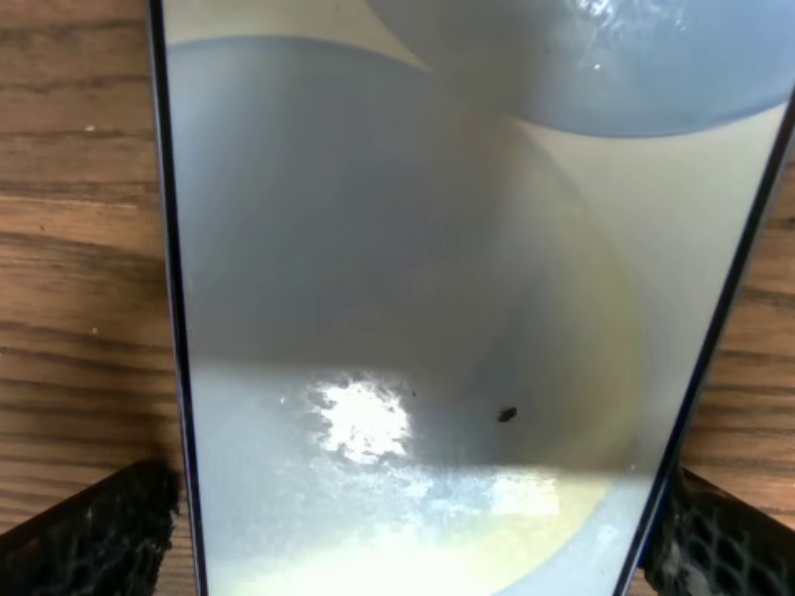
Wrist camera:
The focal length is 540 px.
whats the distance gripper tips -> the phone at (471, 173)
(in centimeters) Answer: 5.7 cm.
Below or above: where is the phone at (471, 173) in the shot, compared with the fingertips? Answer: Above.
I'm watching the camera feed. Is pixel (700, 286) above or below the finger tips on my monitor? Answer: Above.
